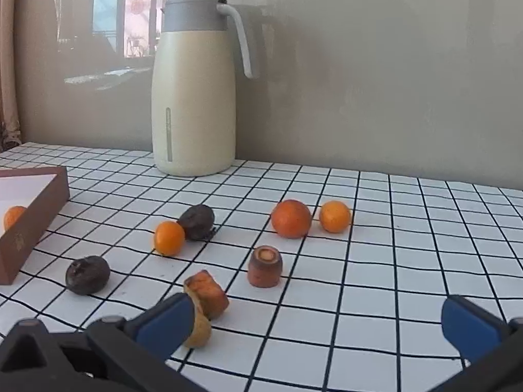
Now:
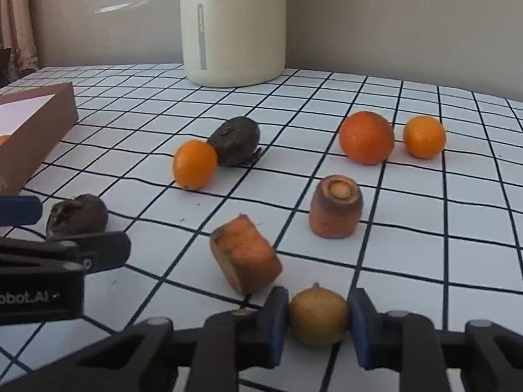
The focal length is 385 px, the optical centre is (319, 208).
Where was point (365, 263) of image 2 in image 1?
[284, 302]
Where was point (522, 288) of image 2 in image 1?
[394, 315]
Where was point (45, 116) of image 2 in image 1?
[50, 193]
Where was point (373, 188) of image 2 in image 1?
[294, 254]
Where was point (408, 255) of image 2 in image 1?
[313, 297]
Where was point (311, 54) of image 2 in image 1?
[257, 146]
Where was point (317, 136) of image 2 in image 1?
[256, 218]
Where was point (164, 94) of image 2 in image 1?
[138, 180]
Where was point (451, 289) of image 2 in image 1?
[341, 317]
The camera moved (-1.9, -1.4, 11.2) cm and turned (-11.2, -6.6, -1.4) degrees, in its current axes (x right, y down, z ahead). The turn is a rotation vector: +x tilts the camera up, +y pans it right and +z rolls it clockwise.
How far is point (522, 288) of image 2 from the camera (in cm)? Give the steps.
In image 1: (394, 315)
Lens distortion: too large to triangulate
Depth by eye ≈ 18.6 cm
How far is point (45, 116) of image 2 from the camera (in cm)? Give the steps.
In image 1: (50, 193)
Lens distortion: too large to triangulate
Depth by eye ≈ 28.9 cm
